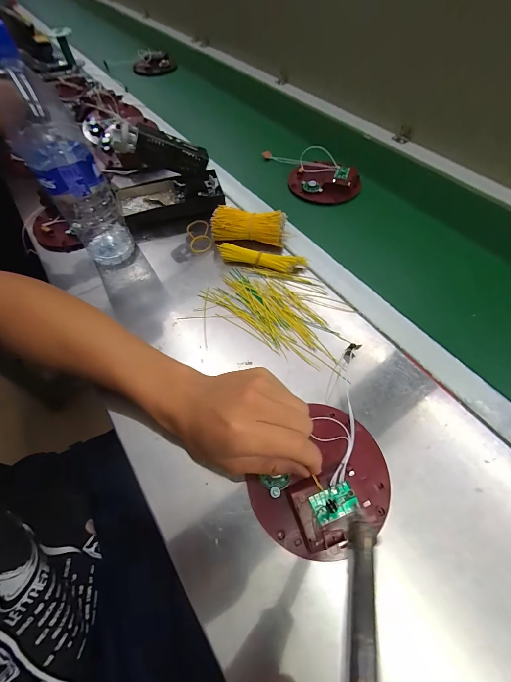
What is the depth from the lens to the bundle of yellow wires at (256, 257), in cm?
37.5
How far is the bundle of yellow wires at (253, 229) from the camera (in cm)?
38.7
